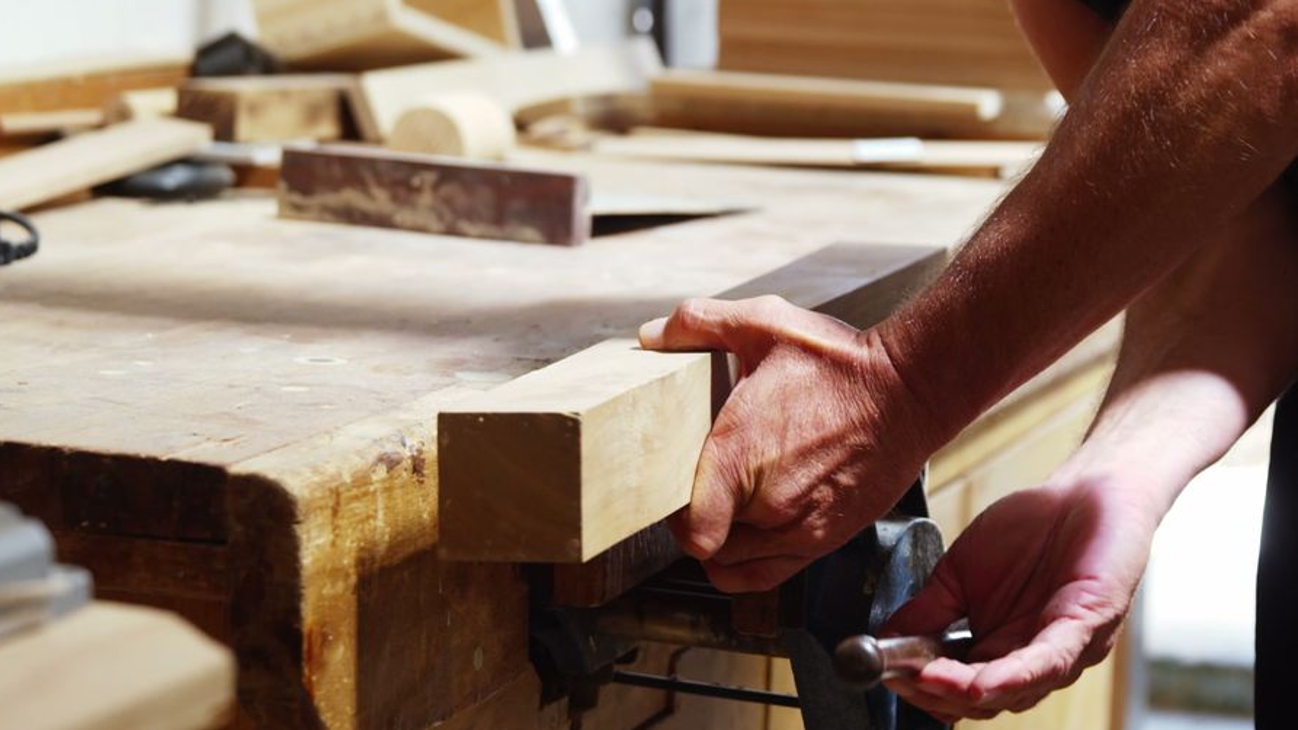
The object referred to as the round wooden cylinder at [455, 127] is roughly 0.09 m long.
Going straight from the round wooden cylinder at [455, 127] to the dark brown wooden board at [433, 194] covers 0.24 m.
